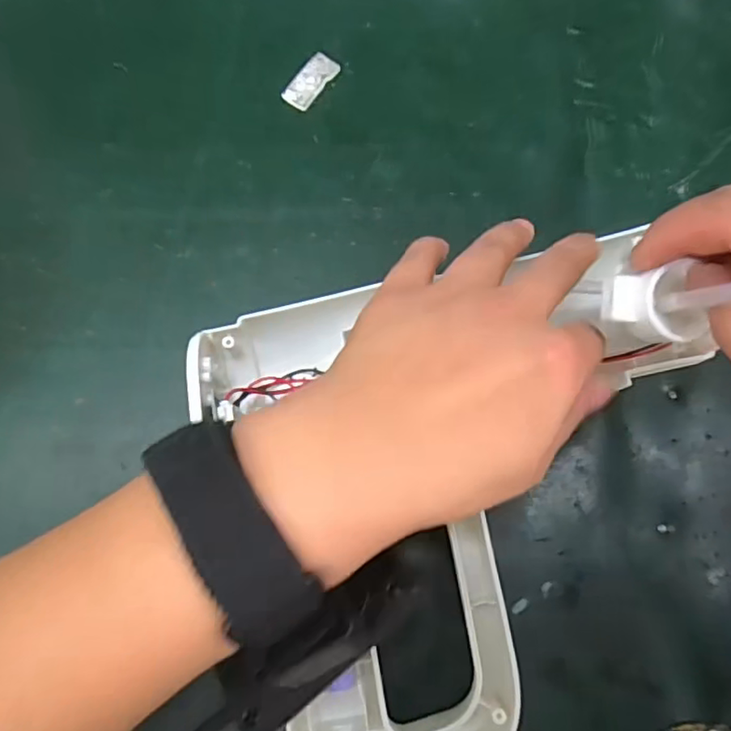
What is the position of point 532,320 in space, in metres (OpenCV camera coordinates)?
(0.054, -0.014, 0.188)

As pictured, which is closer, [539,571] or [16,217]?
[539,571]

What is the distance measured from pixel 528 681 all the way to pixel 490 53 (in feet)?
1.017

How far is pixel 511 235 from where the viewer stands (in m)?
0.229

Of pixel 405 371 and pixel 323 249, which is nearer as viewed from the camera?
pixel 405 371

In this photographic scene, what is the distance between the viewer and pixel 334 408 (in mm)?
167

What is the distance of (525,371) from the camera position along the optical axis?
0.584 feet

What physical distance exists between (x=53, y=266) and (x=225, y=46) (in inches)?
5.93

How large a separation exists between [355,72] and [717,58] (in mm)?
193

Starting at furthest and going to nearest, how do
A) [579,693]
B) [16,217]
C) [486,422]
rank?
[16,217]
[579,693]
[486,422]

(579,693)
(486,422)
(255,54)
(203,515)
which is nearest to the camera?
(203,515)

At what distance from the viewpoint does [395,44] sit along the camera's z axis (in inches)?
12.54

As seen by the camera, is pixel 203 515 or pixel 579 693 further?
pixel 579 693

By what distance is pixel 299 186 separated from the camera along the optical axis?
0.296 meters

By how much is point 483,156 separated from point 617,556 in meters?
0.202

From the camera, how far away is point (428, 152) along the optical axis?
0.304 metres

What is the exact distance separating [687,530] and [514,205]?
170 mm

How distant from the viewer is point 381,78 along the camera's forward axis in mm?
314

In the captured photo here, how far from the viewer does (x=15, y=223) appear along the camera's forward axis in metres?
0.284

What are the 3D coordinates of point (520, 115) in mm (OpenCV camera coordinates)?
(82, -132, 307)

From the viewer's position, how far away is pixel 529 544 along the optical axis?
0.252 metres

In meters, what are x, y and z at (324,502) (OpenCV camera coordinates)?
(-0.010, 0.035, 0.148)

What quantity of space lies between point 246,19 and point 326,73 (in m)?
0.055
